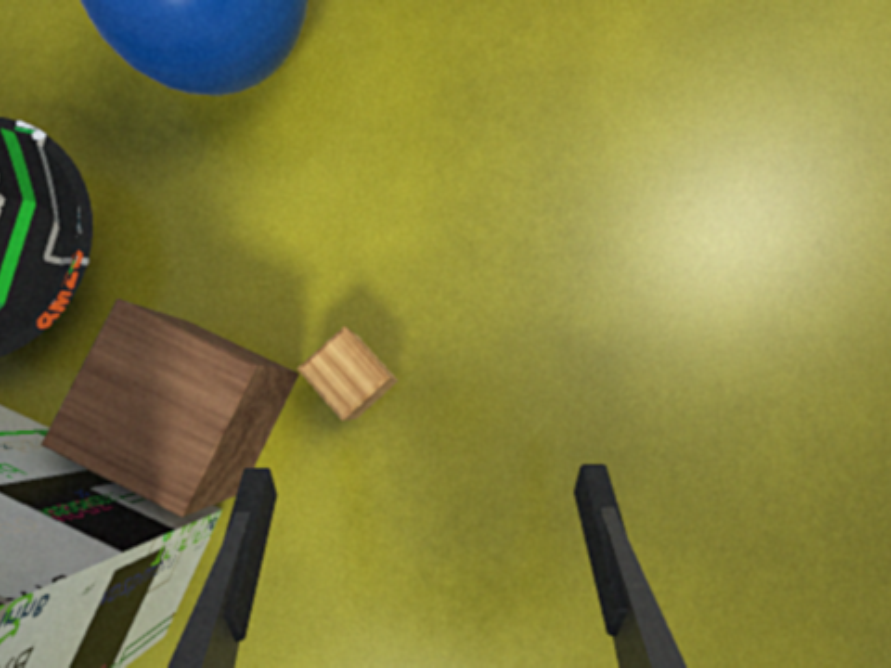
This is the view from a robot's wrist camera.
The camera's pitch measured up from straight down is 7 deg.
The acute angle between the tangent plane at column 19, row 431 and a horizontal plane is 90 deg.
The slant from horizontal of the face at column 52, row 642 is 90 deg.
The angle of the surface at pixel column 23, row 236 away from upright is 90 deg.
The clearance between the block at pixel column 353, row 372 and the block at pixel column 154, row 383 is 0.2 inches.
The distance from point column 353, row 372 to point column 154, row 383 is 2.1 inches.
